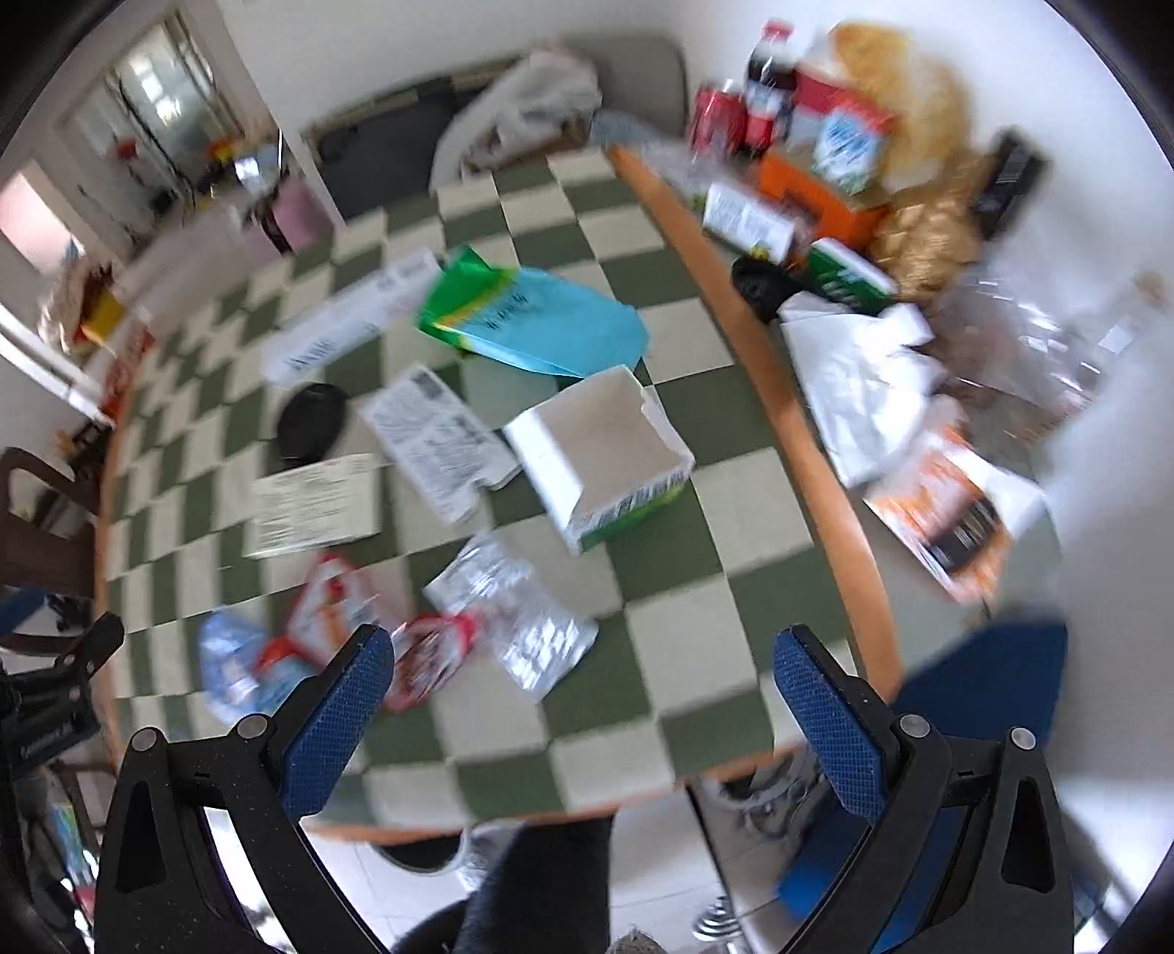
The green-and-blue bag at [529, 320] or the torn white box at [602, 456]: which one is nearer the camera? torn white box
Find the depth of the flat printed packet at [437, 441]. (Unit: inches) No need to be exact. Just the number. 13
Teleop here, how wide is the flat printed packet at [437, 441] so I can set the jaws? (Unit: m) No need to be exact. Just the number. 0.07
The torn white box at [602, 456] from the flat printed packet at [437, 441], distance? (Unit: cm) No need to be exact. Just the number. 16
